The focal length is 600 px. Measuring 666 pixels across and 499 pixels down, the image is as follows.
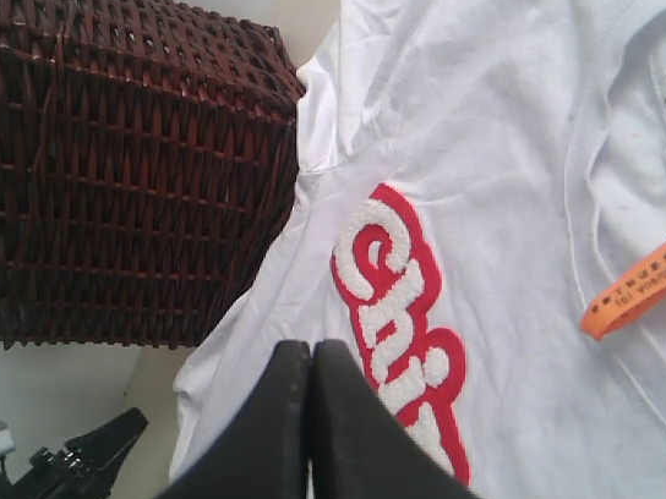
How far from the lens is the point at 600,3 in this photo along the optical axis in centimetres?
25.9

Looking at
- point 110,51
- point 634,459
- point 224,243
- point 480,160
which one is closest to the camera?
point 634,459

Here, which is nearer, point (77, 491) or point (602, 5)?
point (602, 5)

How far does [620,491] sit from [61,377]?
0.731 m

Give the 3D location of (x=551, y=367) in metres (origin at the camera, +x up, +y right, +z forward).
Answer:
(-0.049, 0.090, 0.258)

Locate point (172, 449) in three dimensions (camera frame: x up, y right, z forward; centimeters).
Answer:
(-21.5, -17.3, 65.7)

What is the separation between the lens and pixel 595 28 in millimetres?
258

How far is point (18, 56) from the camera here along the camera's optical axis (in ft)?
1.250

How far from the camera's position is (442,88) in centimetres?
34.3

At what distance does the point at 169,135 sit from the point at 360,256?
0.171 metres

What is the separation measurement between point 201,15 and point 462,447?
0.451 meters

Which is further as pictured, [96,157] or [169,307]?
[169,307]

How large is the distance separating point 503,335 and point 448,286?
45mm

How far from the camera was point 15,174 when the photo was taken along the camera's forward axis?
42.1 cm

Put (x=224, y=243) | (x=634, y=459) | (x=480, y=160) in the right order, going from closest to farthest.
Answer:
(x=634, y=459), (x=480, y=160), (x=224, y=243)

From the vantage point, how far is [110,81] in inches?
15.91

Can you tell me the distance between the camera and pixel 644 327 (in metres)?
0.225

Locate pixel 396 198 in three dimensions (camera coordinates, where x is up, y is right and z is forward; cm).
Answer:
(3.1, 3.8, 36.7)

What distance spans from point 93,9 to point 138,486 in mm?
553

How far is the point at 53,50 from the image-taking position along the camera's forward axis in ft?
1.279

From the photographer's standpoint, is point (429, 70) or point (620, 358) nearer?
point (620, 358)

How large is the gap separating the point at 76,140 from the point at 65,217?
66 millimetres

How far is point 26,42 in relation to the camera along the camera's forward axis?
384 millimetres
